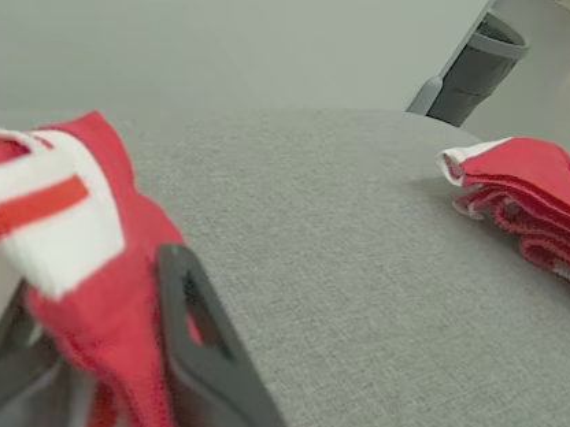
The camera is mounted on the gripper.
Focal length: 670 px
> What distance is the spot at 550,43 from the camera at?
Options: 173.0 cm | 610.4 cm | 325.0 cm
325.0 cm
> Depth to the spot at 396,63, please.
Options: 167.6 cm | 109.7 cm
109.7 cm
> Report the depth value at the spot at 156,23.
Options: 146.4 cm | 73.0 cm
73.0 cm
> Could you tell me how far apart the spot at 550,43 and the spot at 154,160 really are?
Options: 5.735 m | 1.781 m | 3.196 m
3.196 m
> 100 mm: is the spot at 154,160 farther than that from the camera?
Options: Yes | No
Yes
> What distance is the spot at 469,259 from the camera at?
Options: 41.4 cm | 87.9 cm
41.4 cm
